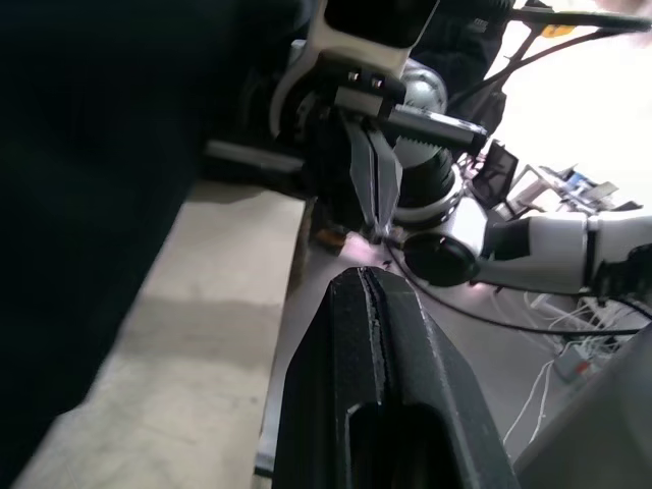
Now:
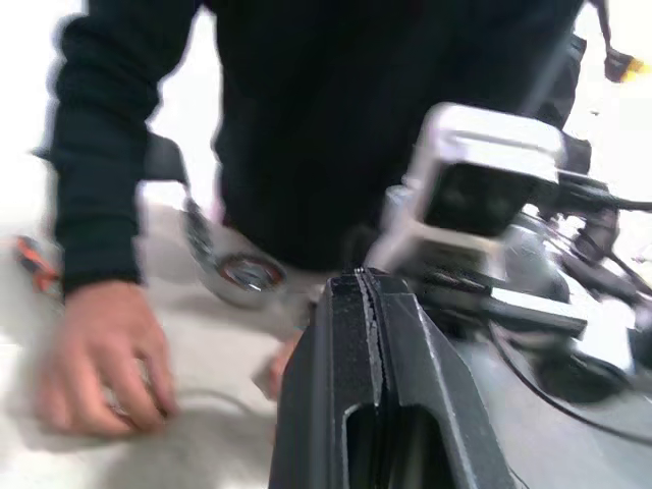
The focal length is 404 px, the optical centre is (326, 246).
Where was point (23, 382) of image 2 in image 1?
out of view
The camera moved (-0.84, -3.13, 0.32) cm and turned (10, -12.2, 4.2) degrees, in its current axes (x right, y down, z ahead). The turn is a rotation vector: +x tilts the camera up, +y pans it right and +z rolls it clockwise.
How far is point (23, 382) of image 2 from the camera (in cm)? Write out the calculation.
Same point in image 1: out of view, so can't triangulate
Estimated depth ≈ 29.6 cm
